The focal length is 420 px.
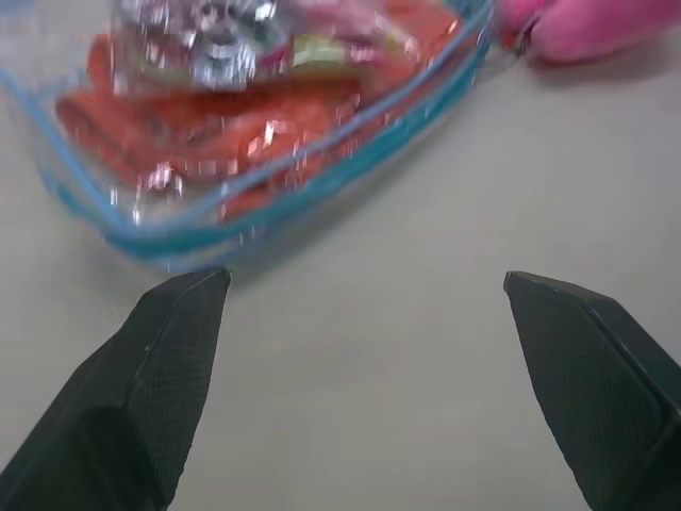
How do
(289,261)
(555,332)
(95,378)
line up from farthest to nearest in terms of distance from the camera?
(289,261) > (555,332) > (95,378)

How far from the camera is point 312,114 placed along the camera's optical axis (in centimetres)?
20.3

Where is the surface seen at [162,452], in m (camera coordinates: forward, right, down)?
(0.065, -0.028, 0.031)

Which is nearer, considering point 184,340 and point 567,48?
point 184,340

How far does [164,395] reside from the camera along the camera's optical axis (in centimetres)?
6.5

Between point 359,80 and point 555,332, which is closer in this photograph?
point 555,332

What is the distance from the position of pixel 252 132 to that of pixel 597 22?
0.21 metres

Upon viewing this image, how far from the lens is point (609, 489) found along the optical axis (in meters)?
0.06

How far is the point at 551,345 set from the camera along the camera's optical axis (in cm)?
8.1

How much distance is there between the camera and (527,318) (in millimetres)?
92

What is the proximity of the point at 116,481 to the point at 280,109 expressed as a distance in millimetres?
177

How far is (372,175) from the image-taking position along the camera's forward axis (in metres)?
0.22

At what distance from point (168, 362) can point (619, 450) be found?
71 millimetres

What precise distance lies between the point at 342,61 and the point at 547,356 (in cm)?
17.3

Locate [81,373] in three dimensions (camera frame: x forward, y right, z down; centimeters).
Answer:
(6.0, -3.7, 1.7)

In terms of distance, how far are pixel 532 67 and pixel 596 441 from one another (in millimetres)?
252

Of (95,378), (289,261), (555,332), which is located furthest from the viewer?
(289,261)

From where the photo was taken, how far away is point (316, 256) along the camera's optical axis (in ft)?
0.65

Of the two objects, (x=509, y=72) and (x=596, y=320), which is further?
(x=509, y=72)

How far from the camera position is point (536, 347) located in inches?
3.42

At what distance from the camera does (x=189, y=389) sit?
0.07 meters

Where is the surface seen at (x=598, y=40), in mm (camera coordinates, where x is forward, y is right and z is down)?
(241, 150, -126)
